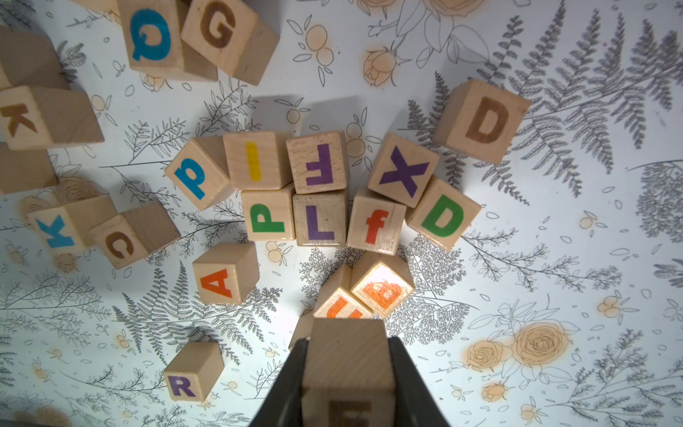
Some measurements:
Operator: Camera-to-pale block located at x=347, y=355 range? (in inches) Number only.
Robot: 3.1
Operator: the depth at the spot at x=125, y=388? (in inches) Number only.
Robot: 9.4
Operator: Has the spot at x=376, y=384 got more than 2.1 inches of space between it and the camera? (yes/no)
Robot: yes
